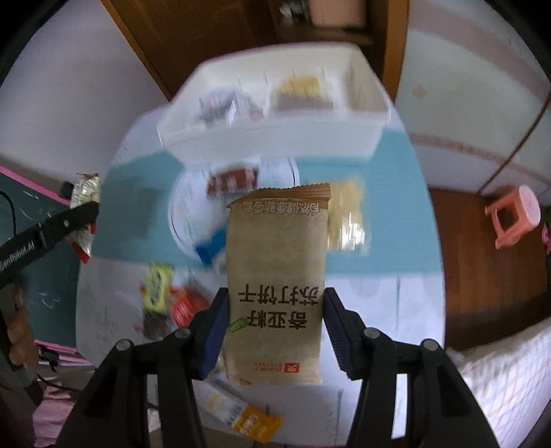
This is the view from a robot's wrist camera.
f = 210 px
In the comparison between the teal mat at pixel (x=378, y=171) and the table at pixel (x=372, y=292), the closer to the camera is the table.
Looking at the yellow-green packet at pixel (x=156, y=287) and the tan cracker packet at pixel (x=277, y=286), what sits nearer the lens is the tan cracker packet.
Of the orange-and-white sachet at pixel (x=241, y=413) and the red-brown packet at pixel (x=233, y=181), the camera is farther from the red-brown packet.
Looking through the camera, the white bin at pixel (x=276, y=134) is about 9 inches away.
